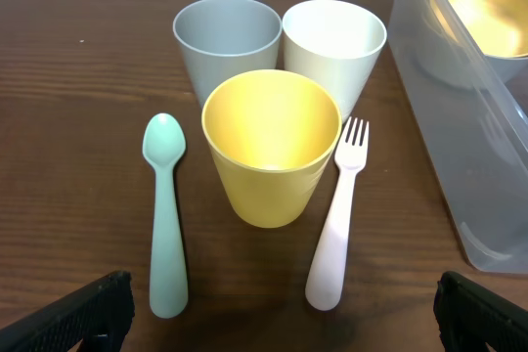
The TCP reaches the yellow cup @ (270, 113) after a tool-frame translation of one centimetre left, two centimetres up and thirteen centimetres forward.
